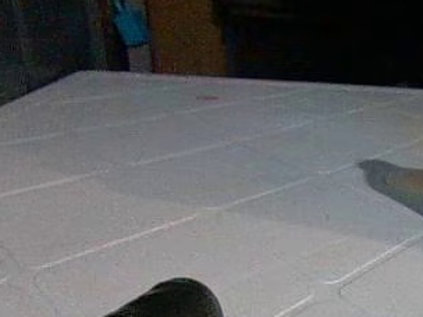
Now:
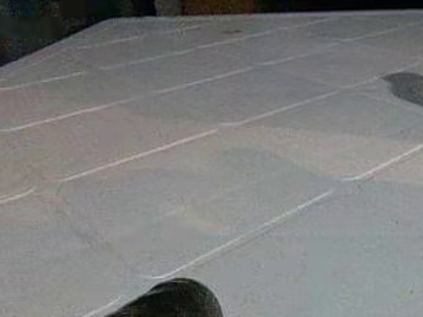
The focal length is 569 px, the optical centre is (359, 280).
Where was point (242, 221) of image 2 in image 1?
hidden
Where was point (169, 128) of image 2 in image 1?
[147, 209]
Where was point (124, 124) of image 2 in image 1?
[102, 200]
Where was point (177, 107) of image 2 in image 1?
[155, 184]
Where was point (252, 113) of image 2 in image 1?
[231, 197]
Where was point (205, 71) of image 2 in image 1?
[182, 143]
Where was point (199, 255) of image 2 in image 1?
out of view
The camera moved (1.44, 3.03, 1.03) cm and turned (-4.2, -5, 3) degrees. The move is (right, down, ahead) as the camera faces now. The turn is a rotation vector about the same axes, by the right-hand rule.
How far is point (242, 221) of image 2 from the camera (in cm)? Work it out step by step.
Same point in image 1: hidden, so can't triangulate
Depth by eye ~ 24.9 cm
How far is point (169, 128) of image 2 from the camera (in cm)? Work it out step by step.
Same point in image 1: (147, 209)
Lens distortion: small
Corrected for the turn = (147, 209) rotated by (4.2, 5, -3) degrees = (196, 179)
Shift in y = 179 - 128 = 51 px
Pixels from centre = 179 - 280 = -101 px
Depth = (focal length * move down - pixels from centre * move ahead) / shift = (569 * 3.03 - (-101) * 1.03) / 51 = (1724.07 - (-104.03)) / 51 = 1828.1 / 51 = 35.8 cm
